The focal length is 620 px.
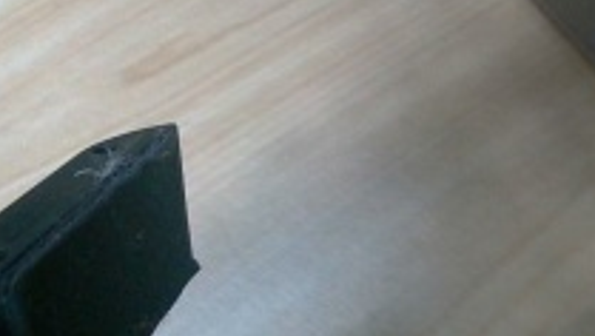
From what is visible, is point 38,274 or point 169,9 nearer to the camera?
point 38,274

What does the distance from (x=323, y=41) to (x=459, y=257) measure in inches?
2.75

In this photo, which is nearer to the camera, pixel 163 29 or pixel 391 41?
pixel 391 41

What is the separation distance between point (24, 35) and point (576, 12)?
0.156 m

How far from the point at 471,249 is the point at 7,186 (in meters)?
0.118

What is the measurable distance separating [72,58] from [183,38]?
3.2 cm

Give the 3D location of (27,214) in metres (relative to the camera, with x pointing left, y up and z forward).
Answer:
(0.030, -0.005, 0.077)

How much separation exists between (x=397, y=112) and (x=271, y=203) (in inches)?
1.49

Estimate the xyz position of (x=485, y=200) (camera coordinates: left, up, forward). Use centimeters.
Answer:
(-4.3, -0.8, 13.8)

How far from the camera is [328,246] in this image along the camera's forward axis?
0.143 metres

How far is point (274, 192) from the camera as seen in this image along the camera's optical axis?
0.153 m

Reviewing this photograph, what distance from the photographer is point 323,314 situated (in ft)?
0.450

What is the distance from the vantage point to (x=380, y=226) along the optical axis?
0.142m

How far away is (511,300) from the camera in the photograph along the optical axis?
0.417 ft

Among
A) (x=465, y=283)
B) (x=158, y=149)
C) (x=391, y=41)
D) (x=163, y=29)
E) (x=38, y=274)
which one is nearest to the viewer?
(x=38, y=274)

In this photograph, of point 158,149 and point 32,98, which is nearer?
point 158,149

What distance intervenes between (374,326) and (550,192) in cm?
5.0

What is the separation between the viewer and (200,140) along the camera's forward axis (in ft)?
0.539

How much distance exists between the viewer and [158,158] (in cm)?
9.3

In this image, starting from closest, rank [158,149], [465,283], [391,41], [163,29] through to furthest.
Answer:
1. [158,149]
2. [465,283]
3. [391,41]
4. [163,29]

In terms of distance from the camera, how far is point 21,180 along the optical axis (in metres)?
0.173

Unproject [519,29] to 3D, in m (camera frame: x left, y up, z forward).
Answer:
(-0.058, 0.036, 0.153)

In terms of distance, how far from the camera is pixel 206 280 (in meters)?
0.148
